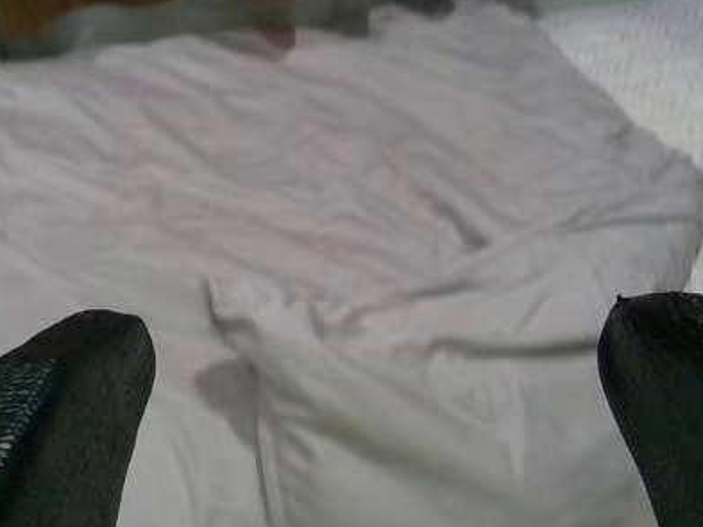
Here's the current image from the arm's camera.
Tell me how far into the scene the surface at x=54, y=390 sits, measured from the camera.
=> Close to 72 mm.
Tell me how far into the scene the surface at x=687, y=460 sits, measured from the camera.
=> Close to 81 mm.
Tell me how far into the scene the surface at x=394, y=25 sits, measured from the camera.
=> Close to 1188 mm.
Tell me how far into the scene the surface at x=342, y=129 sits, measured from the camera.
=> Close to 911 mm.
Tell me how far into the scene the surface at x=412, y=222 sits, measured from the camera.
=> Close to 723 mm.
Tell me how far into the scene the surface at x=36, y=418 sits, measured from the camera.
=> Close to 67 mm.
